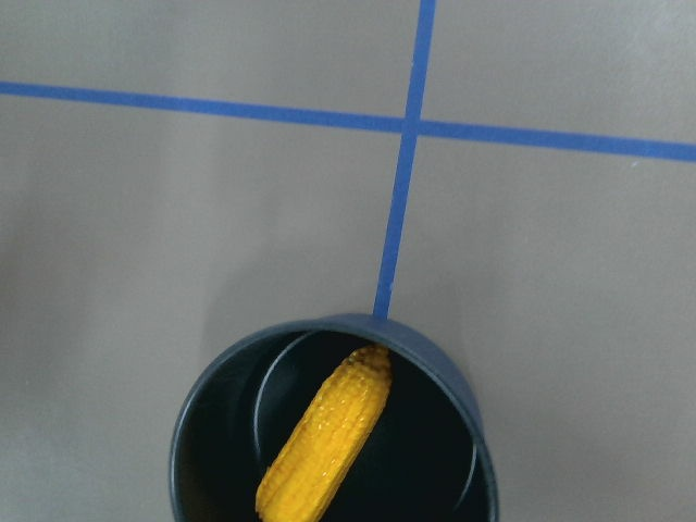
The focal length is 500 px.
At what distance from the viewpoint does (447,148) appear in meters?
0.32

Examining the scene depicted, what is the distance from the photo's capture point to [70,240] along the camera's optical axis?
1.294 ft

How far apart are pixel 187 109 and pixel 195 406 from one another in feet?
0.70

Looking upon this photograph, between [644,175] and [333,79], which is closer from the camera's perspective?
[644,175]

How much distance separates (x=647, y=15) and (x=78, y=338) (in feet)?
1.47

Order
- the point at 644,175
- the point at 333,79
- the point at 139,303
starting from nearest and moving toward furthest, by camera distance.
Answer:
1. the point at 644,175
2. the point at 333,79
3. the point at 139,303

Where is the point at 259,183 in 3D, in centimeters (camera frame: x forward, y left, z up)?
(35.3, 6.3, 5.3)

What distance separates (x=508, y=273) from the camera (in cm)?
31.1

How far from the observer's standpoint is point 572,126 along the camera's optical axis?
30.1 cm

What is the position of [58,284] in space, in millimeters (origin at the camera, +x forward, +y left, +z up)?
(398, 230, -20)

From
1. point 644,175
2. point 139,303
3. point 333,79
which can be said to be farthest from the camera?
point 139,303

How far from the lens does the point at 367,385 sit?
1.029 ft

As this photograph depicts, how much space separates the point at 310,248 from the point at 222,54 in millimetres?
154

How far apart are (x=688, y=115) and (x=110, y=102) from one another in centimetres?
39.1

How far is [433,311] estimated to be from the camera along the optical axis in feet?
1.06

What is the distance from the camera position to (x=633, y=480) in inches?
11.59

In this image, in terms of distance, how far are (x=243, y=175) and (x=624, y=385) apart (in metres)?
0.28

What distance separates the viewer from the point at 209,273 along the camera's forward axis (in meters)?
0.36

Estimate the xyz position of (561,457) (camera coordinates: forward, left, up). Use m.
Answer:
(0.304, -0.129, -0.120)

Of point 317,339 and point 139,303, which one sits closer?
point 317,339

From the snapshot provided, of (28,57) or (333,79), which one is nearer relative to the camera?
(333,79)

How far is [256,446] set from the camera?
1.131 feet

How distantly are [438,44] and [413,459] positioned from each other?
0.873 ft
